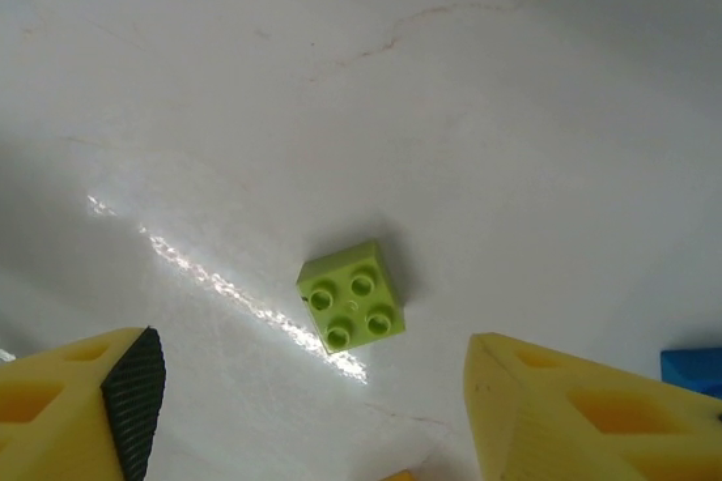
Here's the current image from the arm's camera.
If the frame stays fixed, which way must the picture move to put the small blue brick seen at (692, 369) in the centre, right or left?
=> Left
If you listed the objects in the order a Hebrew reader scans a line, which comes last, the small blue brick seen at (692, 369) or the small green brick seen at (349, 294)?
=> The small green brick
